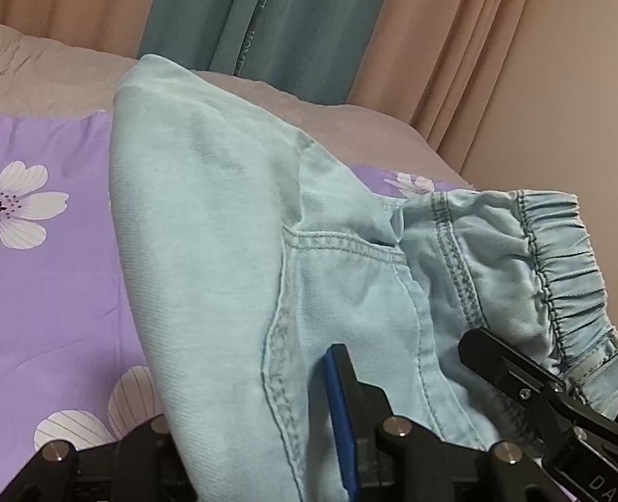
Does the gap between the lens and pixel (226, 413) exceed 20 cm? no
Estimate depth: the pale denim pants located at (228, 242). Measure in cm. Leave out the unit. 10.5
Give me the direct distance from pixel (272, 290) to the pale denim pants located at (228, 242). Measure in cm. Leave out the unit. 2.0
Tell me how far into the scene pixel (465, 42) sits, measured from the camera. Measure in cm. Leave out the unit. 126.6
